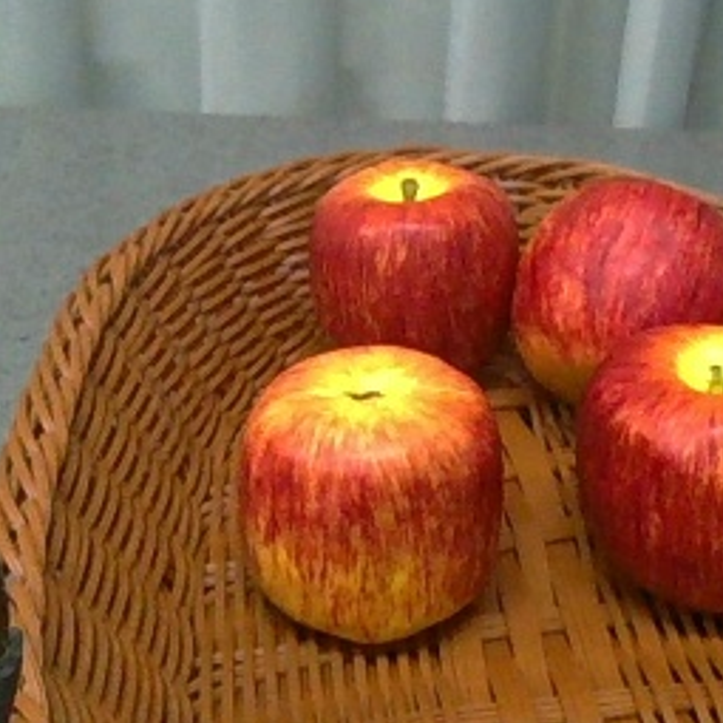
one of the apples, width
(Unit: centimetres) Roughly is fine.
About 6 cm

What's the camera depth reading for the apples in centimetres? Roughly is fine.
About 25 cm

